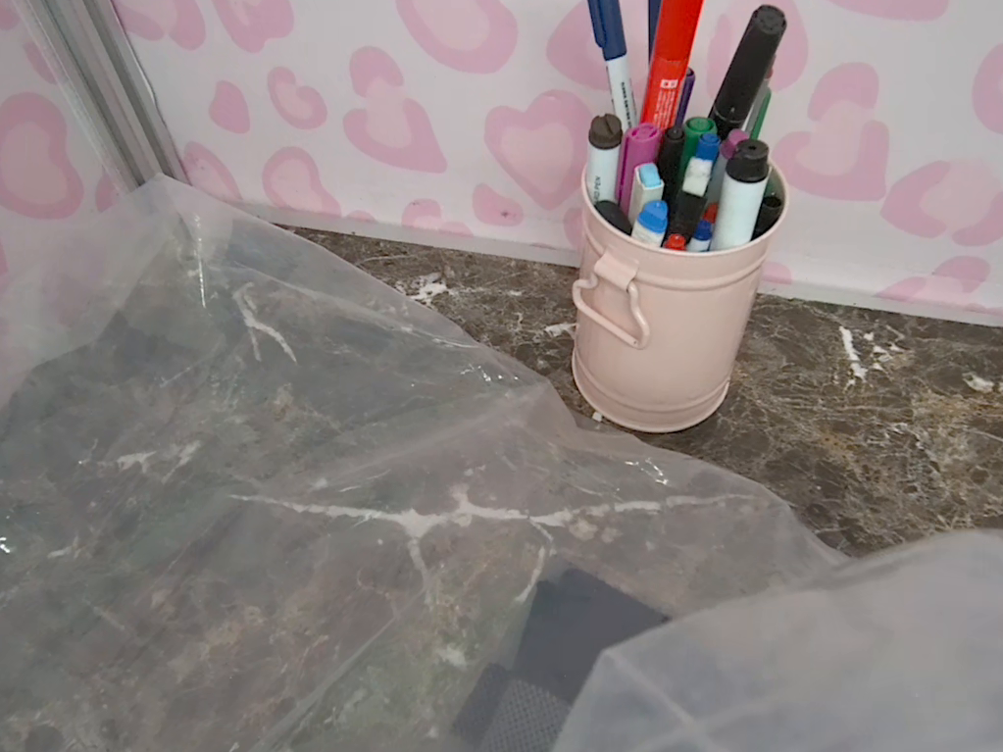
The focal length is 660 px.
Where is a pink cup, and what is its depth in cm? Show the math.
Location: (667, 305)
Edge pixels: (578, 313), (746, 321)
Apparent span = √((746 − 578)² + (321 − 313)²) = 168 px
True span ≈ 8.1 cm
Distance from the camera = focal length × true span ÷ apparent span = 660 × 8.1 ÷ 168 = 31.8 cm
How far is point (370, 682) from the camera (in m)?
0.29
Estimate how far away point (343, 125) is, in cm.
44.1
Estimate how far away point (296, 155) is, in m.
0.47
